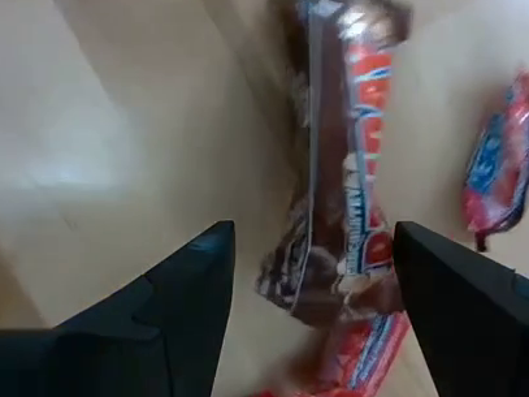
In the robot's wrist image, does the tool tip move up or down to aim at the dark brown bar seen at <335, 188>? Reply in plain English.
Looks like up.
Give the depth of the dark brown bar seen at <335, 188> relative to the camera. Reply in plain English.
The camera is 9.8 cm from the dark brown bar seen at <335, 188>.
